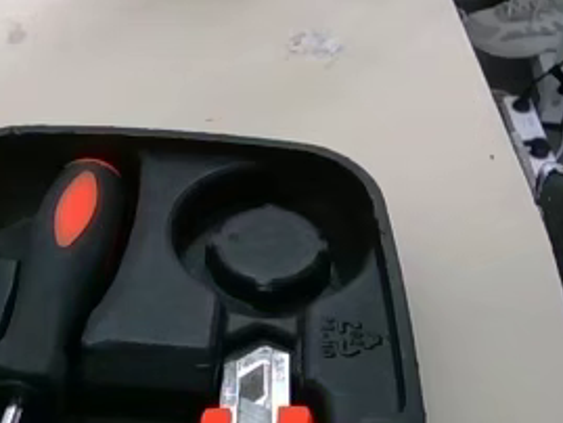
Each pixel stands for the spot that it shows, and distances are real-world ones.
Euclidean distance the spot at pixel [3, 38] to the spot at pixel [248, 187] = 17 cm.
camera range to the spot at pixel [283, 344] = 22 cm.
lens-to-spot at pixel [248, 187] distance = 26 cm.
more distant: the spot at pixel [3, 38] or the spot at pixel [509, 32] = The spot at pixel [509, 32].
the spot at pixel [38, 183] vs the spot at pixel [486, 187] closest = The spot at pixel [38, 183].
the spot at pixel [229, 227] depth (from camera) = 24 cm.
